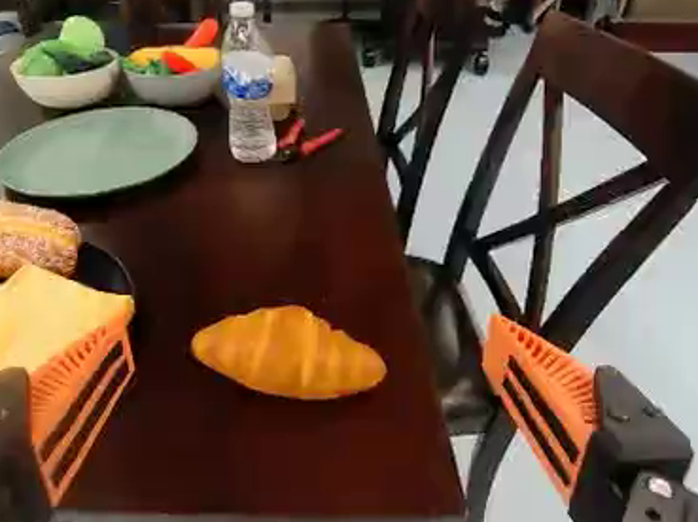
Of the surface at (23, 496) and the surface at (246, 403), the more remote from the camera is the surface at (246, 403).
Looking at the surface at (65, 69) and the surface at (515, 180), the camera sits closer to the surface at (65, 69).
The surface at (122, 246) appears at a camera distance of 44.4 cm.
